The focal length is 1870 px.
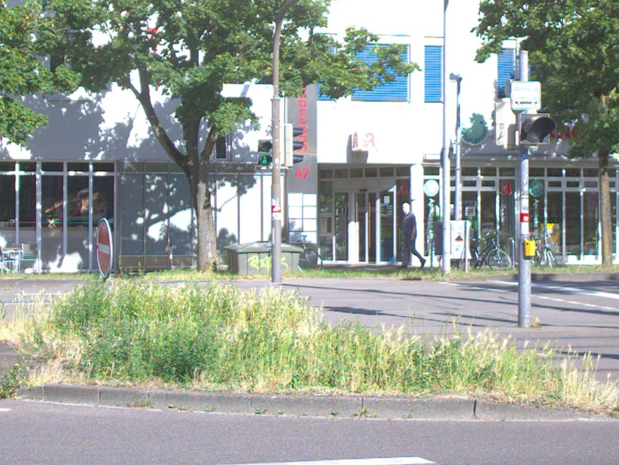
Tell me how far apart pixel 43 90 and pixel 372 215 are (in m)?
13.6

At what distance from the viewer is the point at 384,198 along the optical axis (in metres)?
55.1

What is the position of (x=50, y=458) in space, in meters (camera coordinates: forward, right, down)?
(11.04, -1.53, 1.33)

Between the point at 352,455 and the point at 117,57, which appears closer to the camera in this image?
the point at 352,455

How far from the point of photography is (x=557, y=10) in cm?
4156

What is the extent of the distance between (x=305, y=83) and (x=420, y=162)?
37.6ft

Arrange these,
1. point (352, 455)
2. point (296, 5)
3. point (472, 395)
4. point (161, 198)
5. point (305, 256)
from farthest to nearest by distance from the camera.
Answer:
1. point (161, 198)
2. point (305, 256)
3. point (296, 5)
4. point (472, 395)
5. point (352, 455)

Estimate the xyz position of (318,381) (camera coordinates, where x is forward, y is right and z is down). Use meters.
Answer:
(13.86, 0.07, 1.09)

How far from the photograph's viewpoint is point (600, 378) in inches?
631

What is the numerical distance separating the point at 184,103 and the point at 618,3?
13847 millimetres

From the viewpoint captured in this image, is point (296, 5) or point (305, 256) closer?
point (296, 5)

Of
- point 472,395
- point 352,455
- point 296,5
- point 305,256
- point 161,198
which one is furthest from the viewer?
point 161,198

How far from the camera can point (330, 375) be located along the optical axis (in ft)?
45.5

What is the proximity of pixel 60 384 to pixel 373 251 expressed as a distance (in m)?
41.7

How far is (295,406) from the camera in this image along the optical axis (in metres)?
13.0

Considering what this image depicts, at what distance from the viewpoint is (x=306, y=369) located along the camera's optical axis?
1387 centimetres

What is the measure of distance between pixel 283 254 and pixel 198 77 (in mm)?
4864

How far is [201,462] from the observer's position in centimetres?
1080

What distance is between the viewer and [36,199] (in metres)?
49.5

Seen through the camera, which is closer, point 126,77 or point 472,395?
point 472,395

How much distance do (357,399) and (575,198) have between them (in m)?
47.8

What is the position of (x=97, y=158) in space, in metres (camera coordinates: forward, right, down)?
(49.95, -5.67, -1.96)

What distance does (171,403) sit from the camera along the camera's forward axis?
1330 centimetres
